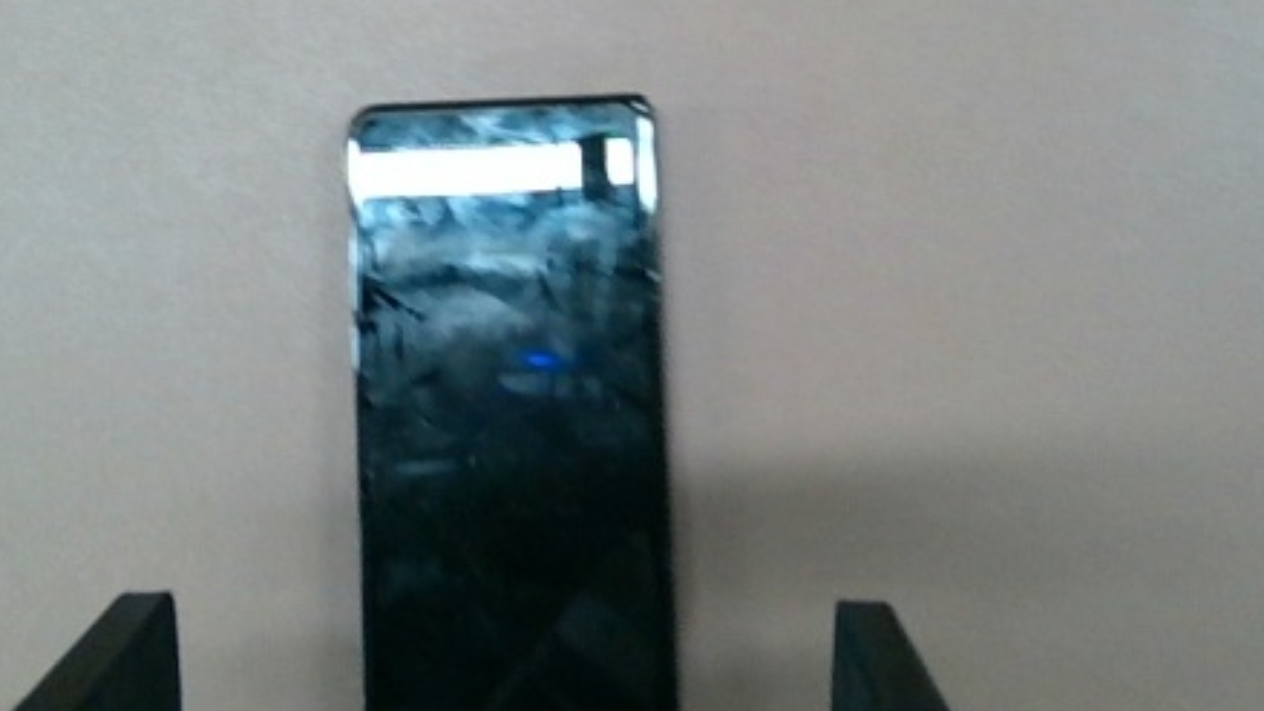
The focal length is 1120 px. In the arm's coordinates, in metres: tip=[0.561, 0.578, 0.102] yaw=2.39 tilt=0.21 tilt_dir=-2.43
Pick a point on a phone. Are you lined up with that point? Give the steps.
Phone: at (513, 485)
Spot straight below the gripper: (529, 528)
Offset right in the image ≈ -0.003 m
Offset up in the image ≈ 0.009 m
Image right, in the arm's axes = (cos(yaw), sin(yaw)) = (cos(2.39), sin(2.39)) = (-0.731, 0.683)
Image up, in the arm's axes = (-sin(yaw), cos(yaw)) = (-0.683, -0.731)
Move = offset right × image right + offset up × image up = -0.003 × (-0.731, 0.683) + 0.009 × (-0.683, -0.731) = (-0.004, -0.009) m
New position = tip + move = (0.561, 0.578) + (-0.004, -0.009) = (0.557, 0.569) m
Distance to move = √((-0.004)² + (-0.009)²) = 0.010 m
Lined up (within 0.02 m)? 0.010 < 0.02, so yes
